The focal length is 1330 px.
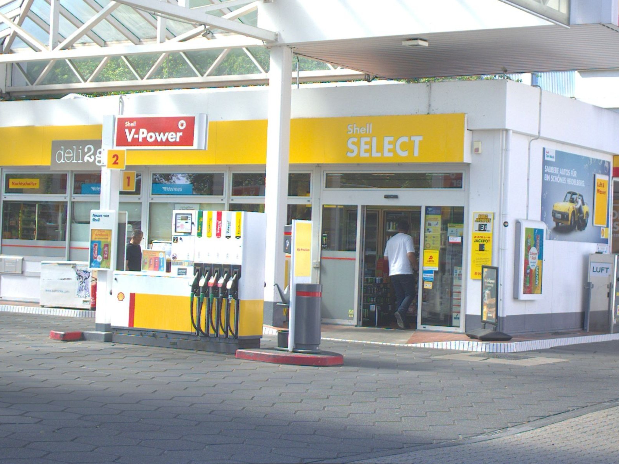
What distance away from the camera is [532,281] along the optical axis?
2217 cm

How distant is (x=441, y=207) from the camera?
22.5 m

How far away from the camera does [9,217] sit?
28.2 metres

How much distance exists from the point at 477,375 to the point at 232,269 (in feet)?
12.1

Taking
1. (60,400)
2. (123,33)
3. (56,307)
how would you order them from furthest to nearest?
(123,33), (56,307), (60,400)

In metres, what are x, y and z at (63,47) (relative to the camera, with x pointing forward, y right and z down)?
(26.20, -4.87, -3.62)

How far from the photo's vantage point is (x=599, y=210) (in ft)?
82.0

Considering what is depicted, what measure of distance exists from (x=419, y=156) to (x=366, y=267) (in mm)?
2239

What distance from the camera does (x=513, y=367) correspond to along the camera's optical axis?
1765 centimetres

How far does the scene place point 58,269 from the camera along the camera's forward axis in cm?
2604

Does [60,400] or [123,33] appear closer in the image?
[60,400]

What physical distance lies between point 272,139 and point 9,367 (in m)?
10.1

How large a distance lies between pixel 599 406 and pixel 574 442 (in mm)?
2984

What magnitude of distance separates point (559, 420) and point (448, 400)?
4.61 feet

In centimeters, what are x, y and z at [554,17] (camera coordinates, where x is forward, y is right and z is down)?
(1913, 354, -308)

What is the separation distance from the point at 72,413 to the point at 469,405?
426 centimetres

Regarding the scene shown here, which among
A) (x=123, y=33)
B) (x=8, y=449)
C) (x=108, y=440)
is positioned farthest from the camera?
(x=123, y=33)

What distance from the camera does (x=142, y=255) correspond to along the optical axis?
76.1 ft

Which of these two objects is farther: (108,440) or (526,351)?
(526,351)

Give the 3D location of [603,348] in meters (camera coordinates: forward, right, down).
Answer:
(21.66, 4.80, 1.89)

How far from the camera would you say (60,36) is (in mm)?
26044

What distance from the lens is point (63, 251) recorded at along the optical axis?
89.9ft
